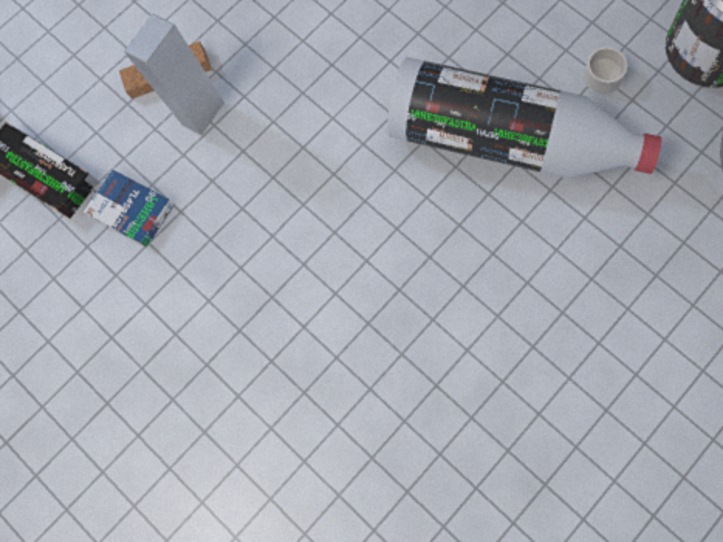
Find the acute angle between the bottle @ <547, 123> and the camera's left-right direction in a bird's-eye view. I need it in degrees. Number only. 16
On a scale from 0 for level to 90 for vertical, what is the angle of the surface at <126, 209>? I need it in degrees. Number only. 0
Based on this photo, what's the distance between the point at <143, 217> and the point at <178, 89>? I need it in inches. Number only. 4
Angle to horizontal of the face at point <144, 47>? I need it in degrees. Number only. 1
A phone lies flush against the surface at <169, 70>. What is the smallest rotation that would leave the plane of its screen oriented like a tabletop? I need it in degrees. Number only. 90
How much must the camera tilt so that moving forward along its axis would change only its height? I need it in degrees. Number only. 16
